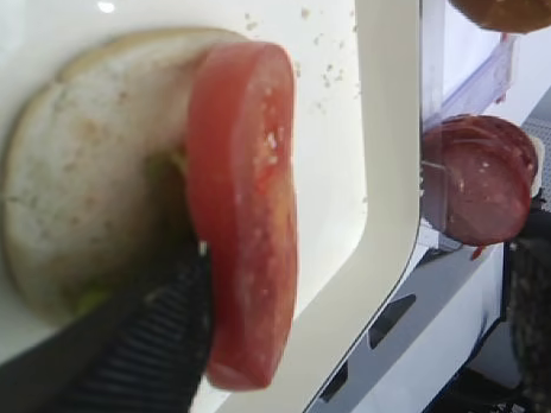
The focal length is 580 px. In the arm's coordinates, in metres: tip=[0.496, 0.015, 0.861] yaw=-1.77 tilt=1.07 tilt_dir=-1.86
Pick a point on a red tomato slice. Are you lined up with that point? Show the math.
Red tomato slice: pixel (241, 194)
Where the gripper would land if lowered vertically: (253, 244)
Gap right in the picture ≈ -0.002 m
Gap up in the picture ≈ 0.014 m
Picture right, in the arm's axes = (cos(yaw), sin(yaw)) = (cos(-1.77), sin(-1.77)) = (-0.198, -0.980)
Picture up, in the arm's axes = (-sin(yaw), cos(yaw)) = (0.980, -0.198)
Move = gap right * picture right + gap up * picture up = -0.002 * (-0.198, -0.980) + 0.014 * (0.980, -0.198) = (0.014, -0.001) m
New position = tip + move = (0.496, 0.015) + (0.014, -0.001) = (0.510, 0.014) m
Length of the move = sqrt(0.014^2 + (-0.001)^2) = 0.014 m
Lined up (within 0.02 m)? 0.014 < 0.02, so yes
